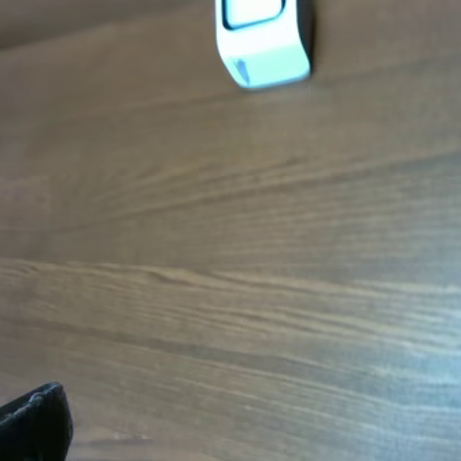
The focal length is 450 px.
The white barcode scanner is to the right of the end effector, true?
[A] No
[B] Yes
A
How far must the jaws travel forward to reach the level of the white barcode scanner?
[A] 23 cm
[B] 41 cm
B
